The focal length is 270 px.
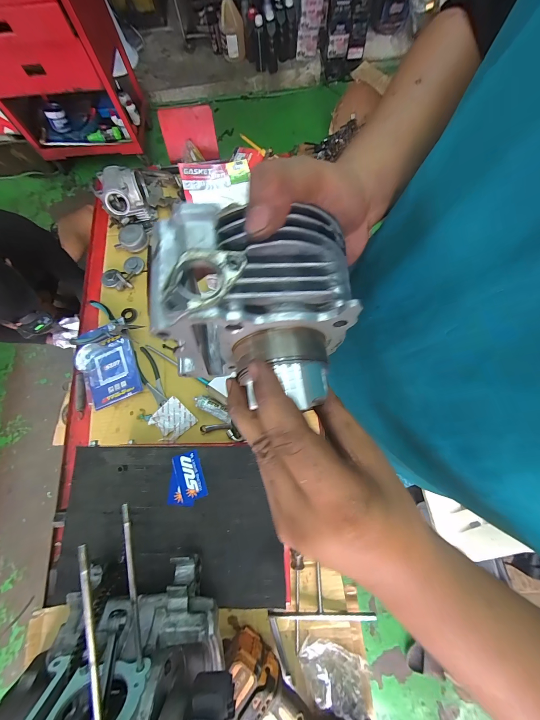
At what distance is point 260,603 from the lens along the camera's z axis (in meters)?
0.397

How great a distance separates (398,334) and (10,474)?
1822mm

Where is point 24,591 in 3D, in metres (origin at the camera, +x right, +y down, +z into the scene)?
(-1.084, 1.022, 1.181)

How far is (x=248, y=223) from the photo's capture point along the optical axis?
14.0 centimetres

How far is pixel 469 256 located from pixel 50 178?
8.164 feet

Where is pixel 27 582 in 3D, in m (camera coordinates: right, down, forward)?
(-1.074, 0.987, 1.188)

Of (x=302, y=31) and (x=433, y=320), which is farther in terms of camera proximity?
(x=302, y=31)

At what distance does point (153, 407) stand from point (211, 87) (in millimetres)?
2249

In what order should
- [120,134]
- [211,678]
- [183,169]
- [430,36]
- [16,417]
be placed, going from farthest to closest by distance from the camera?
[120,134]
[16,417]
[183,169]
[211,678]
[430,36]

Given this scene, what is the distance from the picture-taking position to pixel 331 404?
179mm

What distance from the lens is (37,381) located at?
1427 millimetres

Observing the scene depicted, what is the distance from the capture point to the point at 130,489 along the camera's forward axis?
17.42 inches

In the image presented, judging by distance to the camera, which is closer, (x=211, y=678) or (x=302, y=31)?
(x=211, y=678)

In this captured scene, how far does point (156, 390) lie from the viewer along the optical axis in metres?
0.641

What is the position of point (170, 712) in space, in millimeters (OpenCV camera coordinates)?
(-98, 346, 263)

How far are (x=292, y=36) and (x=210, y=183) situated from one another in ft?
6.059

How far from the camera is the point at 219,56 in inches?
70.22

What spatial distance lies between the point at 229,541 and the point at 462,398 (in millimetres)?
399

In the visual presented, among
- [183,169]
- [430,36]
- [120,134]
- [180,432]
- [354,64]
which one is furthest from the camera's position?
[354,64]

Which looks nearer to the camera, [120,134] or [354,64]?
[120,134]

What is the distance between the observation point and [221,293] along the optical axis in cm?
13.7

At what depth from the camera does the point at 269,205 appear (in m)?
0.133

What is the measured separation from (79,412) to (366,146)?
29.23 inches
